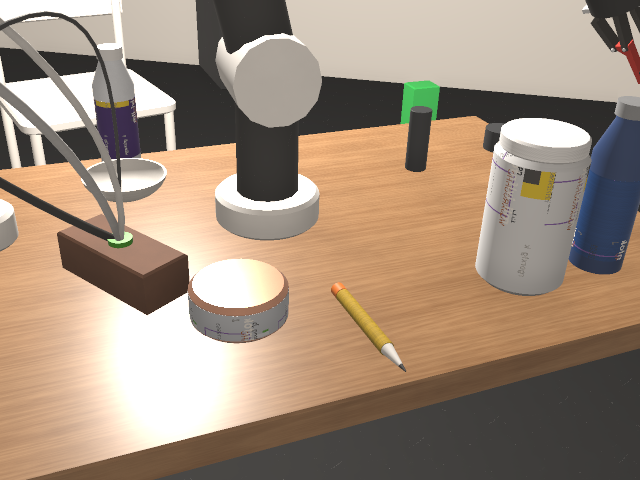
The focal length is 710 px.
A string stretched from the jar seen at column 532, row 205 to pixel column 595, row 137 would measure two hundred eighty-seven centimetres.
Of the two, pixel column 197, row 73 and the jar seen at column 532, row 205, the farther is pixel column 197, row 73.
The camera is separated from the can seen at column 238, row 300 by fifty-seven centimetres.
In the real scene, the bottle seen at column 610, row 194 and pixel column 83, row 272 are separated by forty-nine centimetres, point to point.
Checking pixel column 326, row 436 against the bottle seen at column 610, row 194, the farther from the camera turns out to be pixel column 326, row 436.
The camera's distance to pixel column 153, row 145 is greater than its distance to pixel column 83, row 272 by two hundred thirty-three centimetres.
